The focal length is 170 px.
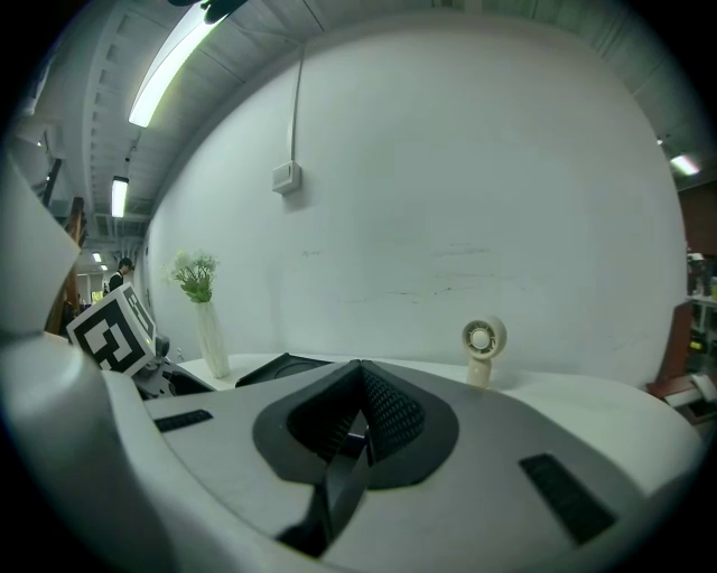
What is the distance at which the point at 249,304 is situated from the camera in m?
0.622

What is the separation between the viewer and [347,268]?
0.465 metres

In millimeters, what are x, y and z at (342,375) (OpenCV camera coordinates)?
(-10, 53, 89)

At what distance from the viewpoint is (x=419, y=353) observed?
0.412 m

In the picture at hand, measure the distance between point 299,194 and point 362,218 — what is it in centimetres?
24.6

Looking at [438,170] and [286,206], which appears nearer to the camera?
[438,170]

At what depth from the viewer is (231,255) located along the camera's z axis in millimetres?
651

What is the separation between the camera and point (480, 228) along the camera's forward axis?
1.136ft

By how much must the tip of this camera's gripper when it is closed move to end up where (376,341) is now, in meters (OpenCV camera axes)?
(0.055, 0.109, 0.344)

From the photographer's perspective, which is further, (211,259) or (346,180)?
(346,180)

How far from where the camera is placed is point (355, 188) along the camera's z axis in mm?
442

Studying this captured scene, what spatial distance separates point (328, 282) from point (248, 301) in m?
0.402

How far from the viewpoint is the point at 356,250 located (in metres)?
0.454

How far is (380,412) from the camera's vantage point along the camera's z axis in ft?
0.265

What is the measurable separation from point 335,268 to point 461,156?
461 mm

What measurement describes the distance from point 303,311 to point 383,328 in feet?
0.862

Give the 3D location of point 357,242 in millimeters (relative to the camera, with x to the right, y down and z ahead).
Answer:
(-5, -112, 450)

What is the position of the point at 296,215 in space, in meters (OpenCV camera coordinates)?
(-0.207, -0.223, 0.513)

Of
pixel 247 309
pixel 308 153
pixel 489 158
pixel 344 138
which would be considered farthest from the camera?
pixel 247 309

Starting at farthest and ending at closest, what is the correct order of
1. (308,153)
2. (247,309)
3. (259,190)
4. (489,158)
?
(247,309), (259,190), (308,153), (489,158)

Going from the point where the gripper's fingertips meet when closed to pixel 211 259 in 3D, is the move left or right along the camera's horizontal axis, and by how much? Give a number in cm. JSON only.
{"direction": "left", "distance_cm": 36.6}

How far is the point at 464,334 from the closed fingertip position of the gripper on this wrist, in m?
0.247

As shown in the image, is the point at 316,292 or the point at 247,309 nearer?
the point at 316,292

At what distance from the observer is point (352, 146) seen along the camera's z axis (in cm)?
43.4

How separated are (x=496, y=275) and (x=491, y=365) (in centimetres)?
21.8

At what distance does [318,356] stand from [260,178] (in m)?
0.717

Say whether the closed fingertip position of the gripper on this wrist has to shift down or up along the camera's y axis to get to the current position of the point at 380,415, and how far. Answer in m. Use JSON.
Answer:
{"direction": "down", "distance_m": 0.021}
